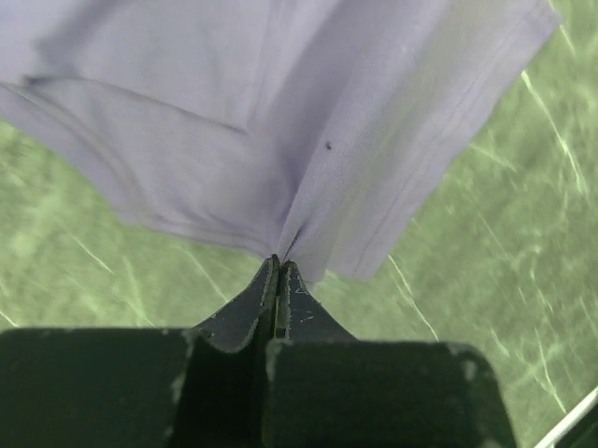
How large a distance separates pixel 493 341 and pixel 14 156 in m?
0.338

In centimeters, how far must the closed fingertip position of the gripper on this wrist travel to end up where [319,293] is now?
10.3

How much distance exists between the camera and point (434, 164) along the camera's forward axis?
22.2 cm

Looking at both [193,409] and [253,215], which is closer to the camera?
[193,409]

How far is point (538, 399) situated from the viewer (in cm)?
28.0

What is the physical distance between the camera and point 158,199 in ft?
0.734

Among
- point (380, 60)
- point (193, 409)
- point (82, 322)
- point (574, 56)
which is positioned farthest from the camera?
point (82, 322)

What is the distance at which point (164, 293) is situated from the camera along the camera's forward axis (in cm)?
24.1

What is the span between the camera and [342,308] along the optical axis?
250 millimetres

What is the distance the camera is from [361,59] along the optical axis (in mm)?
190

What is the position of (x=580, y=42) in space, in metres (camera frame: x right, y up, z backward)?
(0.165, 0.108, -0.212)

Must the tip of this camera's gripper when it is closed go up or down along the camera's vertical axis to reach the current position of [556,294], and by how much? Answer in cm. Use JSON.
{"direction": "down", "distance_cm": 3.1}

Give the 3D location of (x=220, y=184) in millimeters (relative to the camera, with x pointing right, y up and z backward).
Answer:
(-46, 25, -222)

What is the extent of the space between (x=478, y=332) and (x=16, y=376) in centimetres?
28.5

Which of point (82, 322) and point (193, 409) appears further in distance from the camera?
point (82, 322)

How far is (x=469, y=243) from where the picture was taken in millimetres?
242

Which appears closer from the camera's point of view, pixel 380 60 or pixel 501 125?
pixel 380 60

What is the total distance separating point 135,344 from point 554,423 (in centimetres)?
36.6

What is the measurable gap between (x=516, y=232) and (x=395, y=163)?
10.3 cm

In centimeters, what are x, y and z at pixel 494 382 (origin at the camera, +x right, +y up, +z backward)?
(1.7, -1.4, -3.2)

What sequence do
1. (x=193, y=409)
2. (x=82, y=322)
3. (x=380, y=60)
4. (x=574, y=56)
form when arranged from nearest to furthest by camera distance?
1. (x=193, y=409)
2. (x=380, y=60)
3. (x=574, y=56)
4. (x=82, y=322)

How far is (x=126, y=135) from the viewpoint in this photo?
21.3cm

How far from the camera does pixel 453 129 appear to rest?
0.705 ft

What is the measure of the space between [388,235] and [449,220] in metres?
0.043

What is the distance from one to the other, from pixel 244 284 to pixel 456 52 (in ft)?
0.607

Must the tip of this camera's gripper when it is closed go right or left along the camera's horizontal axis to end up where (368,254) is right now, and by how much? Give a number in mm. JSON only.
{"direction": "right", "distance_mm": 51}

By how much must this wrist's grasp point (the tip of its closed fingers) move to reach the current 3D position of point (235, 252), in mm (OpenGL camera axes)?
(-34, 1, -87)
